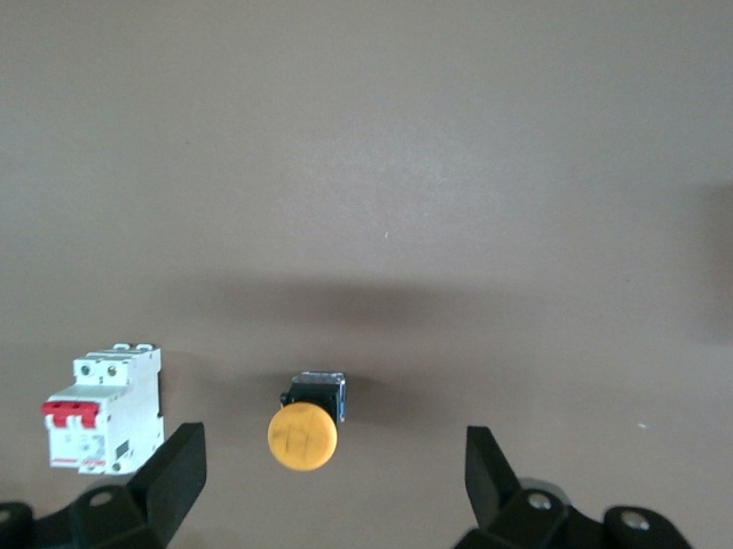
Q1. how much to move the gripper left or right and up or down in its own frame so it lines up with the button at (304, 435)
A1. left: 25 mm / down: 39 mm

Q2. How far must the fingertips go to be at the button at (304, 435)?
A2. 92 mm

